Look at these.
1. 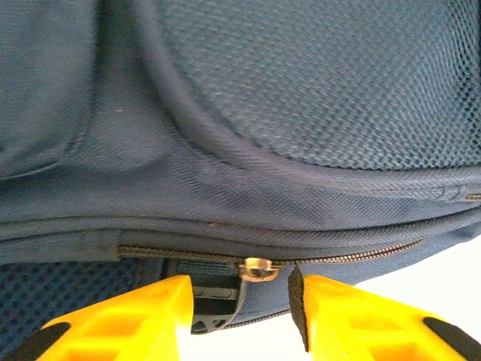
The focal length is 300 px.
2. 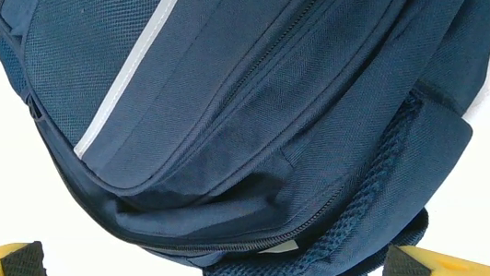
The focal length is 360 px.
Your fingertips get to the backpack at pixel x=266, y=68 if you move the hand 2.5 centimetres to the right, 2.4 centimetres up and 9.5 centimetres forward.
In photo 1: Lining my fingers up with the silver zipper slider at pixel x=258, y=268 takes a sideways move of 0.4 centimetres to the right.
